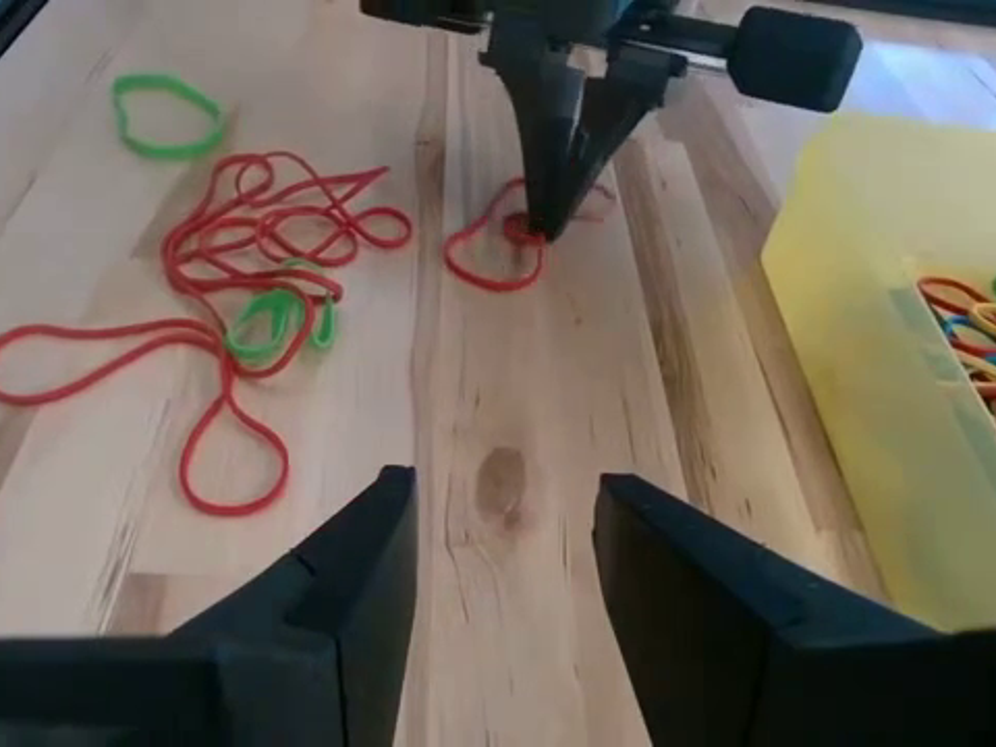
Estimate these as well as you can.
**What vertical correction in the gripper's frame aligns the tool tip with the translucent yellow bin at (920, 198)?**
24 mm up

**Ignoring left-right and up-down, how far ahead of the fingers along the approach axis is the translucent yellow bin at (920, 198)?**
218 mm

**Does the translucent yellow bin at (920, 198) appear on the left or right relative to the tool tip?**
right

